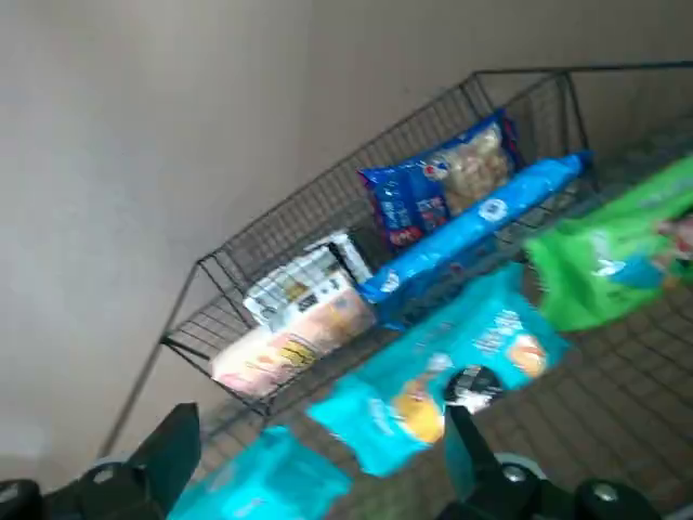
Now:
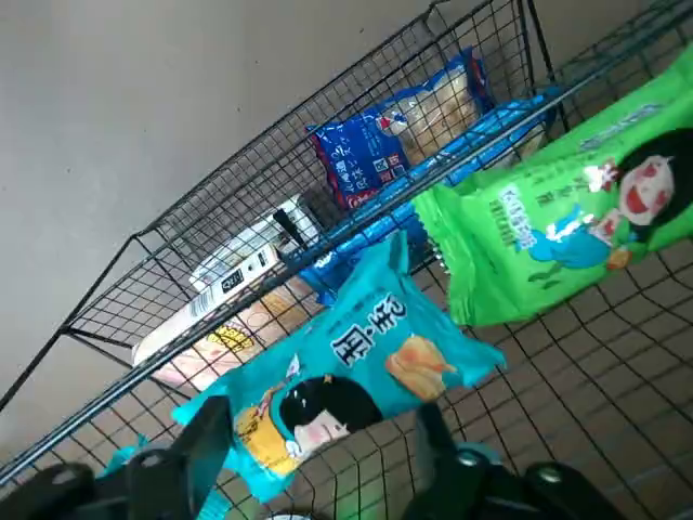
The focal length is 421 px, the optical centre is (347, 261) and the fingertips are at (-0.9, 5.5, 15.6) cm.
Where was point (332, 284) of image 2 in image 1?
[395, 306]
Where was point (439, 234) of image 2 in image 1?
[544, 264]
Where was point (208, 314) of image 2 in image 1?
[286, 330]
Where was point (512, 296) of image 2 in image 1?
[594, 307]
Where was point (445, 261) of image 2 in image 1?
[547, 283]
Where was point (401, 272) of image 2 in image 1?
[516, 292]
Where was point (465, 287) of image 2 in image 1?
[559, 301]
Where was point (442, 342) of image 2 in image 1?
[546, 339]
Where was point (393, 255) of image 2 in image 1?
[511, 280]
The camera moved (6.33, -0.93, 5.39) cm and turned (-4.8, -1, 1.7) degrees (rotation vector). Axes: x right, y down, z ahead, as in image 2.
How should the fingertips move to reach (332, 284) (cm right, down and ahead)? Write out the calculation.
Match in image 1: (395, 306)
Lens distortion: small
Corrected for the turn = (395, 306) rotated by (4.8, 1, -1.7) degrees = (403, 269)
Disparity in x = 403 - 332 = 71 px
Pixels from centre = 403 - 347 = 56 px
Depth = (focal length · move right - pixels from centre · move ahead) / disparity = (421 · 6.33 - 56 · 5.39) / 71 = (2664.93 - 301.84) / 71 = 2363.09 / 71 = 33.3 cm
Right of the camera = (x - centre x) · depth / focal length = (332 - 347) · 33.3 / 421 = -1.2 cm
Down from the camera = (y - centre y) · depth / focal length = (284 - 261) · 33.3 / 421 = 1.8 cm
Offset = (right, down, depth) - fingertips = (-1.2, 1.8, 33.3) - (-0.9, 5.5, 15.6) = (-0.3, -3.7, 17.7) cm
Between the fingers? no
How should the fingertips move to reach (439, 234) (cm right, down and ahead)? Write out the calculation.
Match in image 1: (544, 264)
Lens distortion: small
Corrected for the turn = (544, 264) rotated by (4.8, 1, -1.7) degrees = (553, 223)
Disparity in x = 553 - 439 = 114 px
Pixels from centre = 553 - 347 = 206 px
Depth = (focal length · move right - pixels from centre · move ahead) / disparity = (421 · 6.33 - 206 · 5.39) / 114 = (2664.93 - 1110.34) / 114 = 1554.59 / 114 = 13.6 cm
Right of the camera = (x - centre x) · depth / focal length = (439 - 347) · 13.6 / 421 = 3.0 cm
Down from the camera = (y - centre y) · depth / focal length = (234 - 261) · 13.6 / 421 = -0.9 cm
Offset = (right, down, depth) - fingertips = (3.0, -0.9, 13.6) - (-0.9, 5.5, 15.6) = (3.9, -6.4, -2.0) cm
Between the fingers? no
